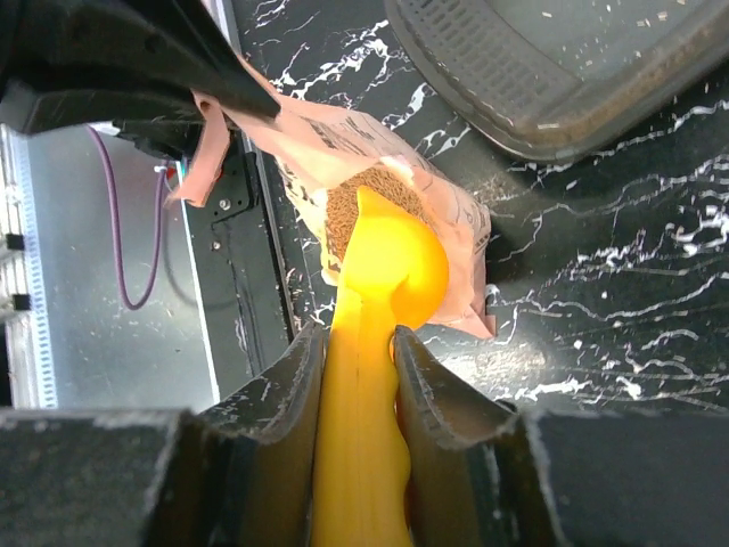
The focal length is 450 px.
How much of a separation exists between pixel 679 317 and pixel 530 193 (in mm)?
162

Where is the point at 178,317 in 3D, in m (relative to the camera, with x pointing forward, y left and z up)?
(0.598, 0.257, -0.052)

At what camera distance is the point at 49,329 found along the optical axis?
0.723 meters

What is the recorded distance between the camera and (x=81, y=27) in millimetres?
147

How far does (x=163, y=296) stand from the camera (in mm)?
612

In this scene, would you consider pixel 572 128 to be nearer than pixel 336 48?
Yes

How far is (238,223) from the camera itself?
56.1cm

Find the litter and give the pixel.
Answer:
(343, 218)

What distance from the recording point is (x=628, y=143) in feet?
1.260

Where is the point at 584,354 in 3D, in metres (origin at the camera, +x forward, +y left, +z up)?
(0.391, -0.190, -0.068)

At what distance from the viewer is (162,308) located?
612mm

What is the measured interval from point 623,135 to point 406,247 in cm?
30.9

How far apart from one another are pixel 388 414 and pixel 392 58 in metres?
0.465

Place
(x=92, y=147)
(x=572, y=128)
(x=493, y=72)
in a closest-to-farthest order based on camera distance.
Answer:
(x=572, y=128)
(x=493, y=72)
(x=92, y=147)

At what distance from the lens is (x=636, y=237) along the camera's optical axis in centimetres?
37.9

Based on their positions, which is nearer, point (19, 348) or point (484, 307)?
point (484, 307)

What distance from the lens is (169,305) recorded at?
0.607m

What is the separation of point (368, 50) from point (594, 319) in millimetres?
368
